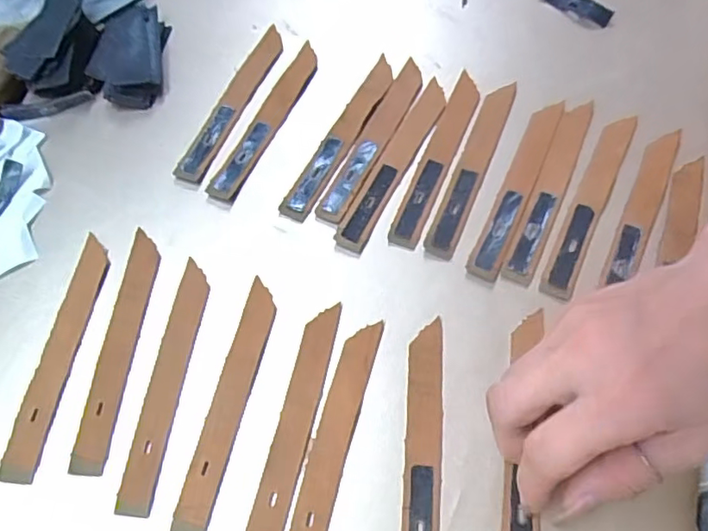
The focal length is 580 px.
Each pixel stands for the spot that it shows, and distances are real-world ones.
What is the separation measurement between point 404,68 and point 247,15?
120 mm

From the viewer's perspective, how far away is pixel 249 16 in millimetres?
400

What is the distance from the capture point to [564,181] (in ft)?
1.09

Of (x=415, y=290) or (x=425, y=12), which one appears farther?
(x=425, y=12)

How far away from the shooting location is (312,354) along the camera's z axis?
29.3 centimetres

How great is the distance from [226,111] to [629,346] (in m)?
0.26

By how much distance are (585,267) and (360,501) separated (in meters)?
0.17

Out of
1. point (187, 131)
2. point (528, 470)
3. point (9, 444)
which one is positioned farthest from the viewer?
point (187, 131)

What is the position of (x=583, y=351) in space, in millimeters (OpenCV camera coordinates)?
(86, 32, 218)

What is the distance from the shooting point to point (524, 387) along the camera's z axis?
231mm

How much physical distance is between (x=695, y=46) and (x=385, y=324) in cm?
27.9

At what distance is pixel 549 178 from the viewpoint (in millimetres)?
332

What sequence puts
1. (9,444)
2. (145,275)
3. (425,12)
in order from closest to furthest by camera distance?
(9,444)
(145,275)
(425,12)

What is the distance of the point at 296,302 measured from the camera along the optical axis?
12.00 inches

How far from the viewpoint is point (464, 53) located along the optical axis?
14.85 inches

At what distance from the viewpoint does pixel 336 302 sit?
305 mm

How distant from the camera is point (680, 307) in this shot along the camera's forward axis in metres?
0.22

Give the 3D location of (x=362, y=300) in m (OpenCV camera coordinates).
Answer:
(0.005, 0.018, 0.305)

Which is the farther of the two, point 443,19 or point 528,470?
point 443,19

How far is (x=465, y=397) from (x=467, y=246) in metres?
0.08

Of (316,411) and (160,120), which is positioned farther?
(160,120)

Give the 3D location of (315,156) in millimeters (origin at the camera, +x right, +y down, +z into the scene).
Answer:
(-23, -64, 343)

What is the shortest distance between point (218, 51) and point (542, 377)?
29.8 centimetres
